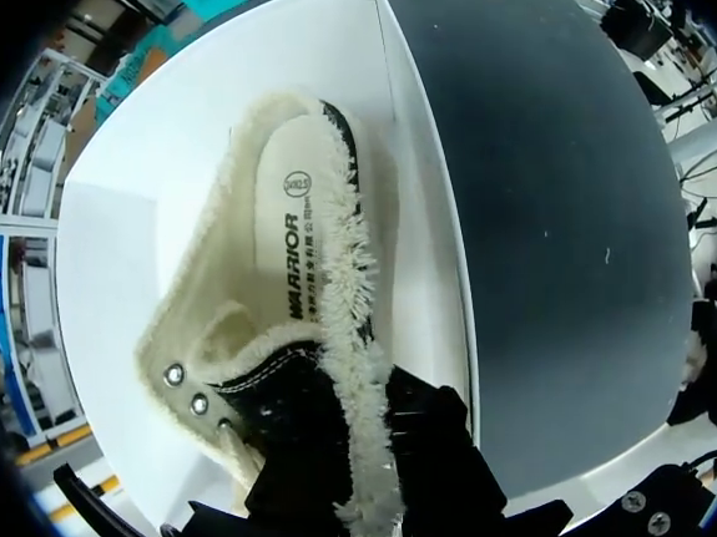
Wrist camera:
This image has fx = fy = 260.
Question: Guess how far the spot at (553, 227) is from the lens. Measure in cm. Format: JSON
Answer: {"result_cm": 17.0}

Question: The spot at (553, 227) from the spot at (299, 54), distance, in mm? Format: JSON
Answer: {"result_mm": 306}

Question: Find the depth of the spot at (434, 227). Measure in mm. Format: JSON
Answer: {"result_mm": 187}

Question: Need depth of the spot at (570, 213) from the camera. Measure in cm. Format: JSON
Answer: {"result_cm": 16.6}

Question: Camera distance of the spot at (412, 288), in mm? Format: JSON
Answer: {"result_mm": 189}

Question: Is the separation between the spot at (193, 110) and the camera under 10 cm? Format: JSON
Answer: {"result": false}

